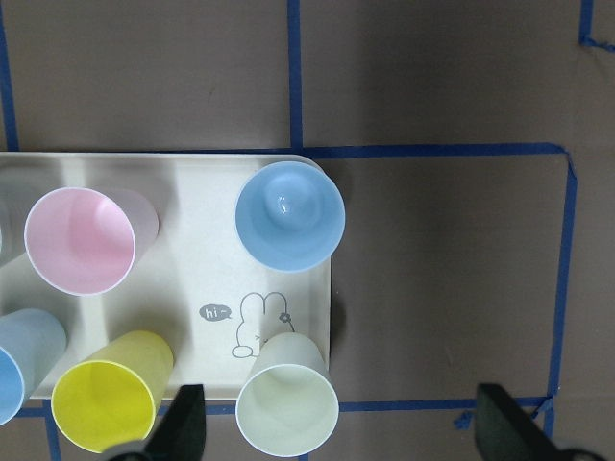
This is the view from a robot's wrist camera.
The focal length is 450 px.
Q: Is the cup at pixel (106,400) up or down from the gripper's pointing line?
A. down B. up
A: A
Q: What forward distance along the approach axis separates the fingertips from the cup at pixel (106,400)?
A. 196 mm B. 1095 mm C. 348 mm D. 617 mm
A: A
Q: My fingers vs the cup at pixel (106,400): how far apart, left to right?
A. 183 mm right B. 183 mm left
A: B
